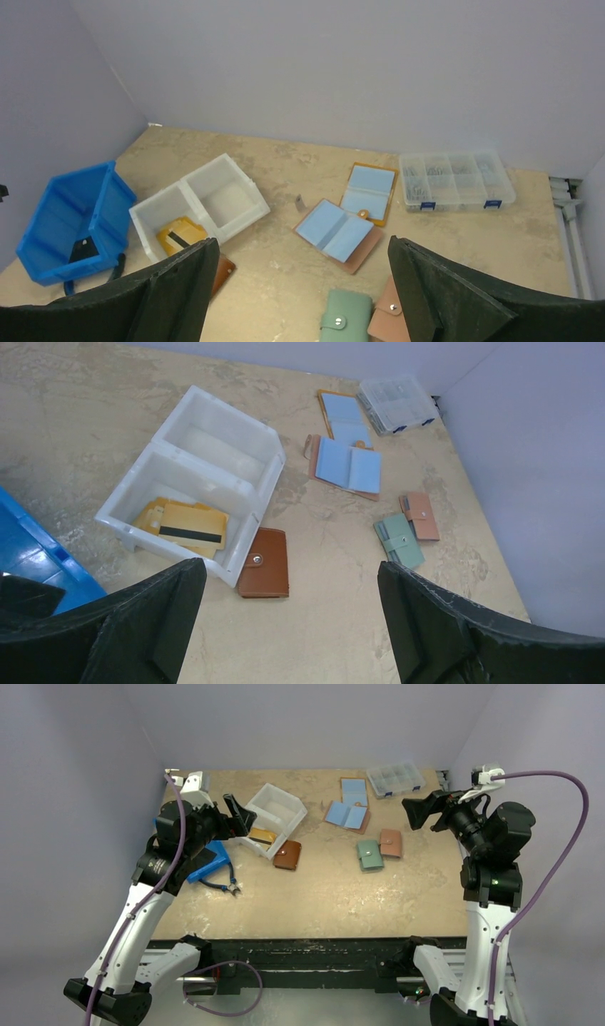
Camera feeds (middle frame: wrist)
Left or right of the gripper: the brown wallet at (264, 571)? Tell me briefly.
Left, as far as I can tell.

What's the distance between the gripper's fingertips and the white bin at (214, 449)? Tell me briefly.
approx 16.6 in

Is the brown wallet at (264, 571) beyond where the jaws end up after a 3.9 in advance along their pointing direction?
yep

